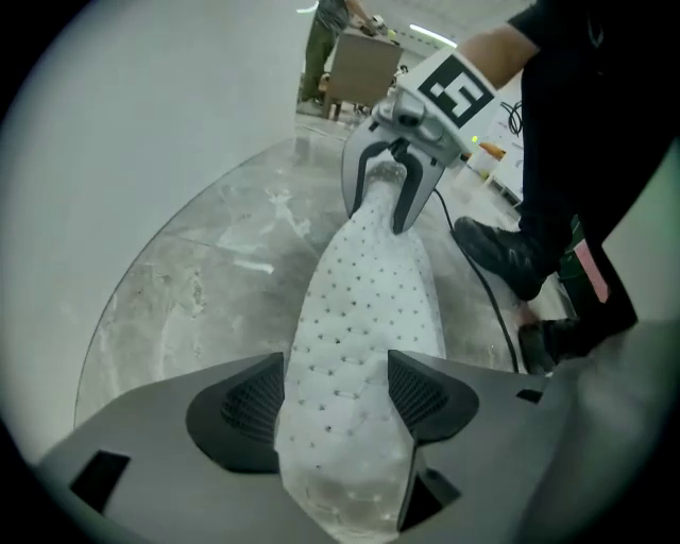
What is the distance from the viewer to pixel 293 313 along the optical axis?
0.15 m

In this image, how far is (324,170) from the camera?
14.00 inches

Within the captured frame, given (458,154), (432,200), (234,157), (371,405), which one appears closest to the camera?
(371,405)

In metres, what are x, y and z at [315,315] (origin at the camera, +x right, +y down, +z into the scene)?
(-0.017, 0.030, 0.112)

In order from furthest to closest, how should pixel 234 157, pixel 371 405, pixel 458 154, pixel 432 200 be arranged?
pixel 432 200 > pixel 234 157 > pixel 458 154 > pixel 371 405

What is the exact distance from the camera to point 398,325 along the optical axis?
0.11m

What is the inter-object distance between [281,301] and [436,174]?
0.21m

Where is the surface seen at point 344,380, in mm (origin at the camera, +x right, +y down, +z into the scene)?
(4, 70, 94)

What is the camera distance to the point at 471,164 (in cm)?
233.7

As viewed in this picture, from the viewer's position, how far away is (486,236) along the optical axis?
27.3 centimetres

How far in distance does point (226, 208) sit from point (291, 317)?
20.3 centimetres

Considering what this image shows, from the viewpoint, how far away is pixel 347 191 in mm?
164

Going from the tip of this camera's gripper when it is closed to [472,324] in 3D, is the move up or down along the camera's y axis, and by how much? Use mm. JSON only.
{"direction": "down", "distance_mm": 25}

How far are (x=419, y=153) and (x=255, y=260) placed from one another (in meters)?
0.22

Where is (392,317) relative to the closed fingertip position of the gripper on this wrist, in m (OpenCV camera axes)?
(0.031, -0.021, 0.003)

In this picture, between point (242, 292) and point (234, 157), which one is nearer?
point (242, 292)

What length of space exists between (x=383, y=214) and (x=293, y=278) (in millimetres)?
129

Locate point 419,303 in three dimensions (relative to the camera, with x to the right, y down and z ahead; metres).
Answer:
(0.064, 0.024, 0.120)

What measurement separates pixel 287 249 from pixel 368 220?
103 mm

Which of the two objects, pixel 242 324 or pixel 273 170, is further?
pixel 273 170

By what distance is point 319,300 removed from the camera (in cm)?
14.0

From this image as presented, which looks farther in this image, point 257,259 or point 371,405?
point 257,259

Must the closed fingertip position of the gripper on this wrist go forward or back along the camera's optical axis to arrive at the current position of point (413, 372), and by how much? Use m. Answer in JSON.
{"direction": "back", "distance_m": 0.047}

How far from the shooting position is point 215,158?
0.22m

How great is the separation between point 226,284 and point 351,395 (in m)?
0.16

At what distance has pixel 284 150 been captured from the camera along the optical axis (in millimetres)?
396

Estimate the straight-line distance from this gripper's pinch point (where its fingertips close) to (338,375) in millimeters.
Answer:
22
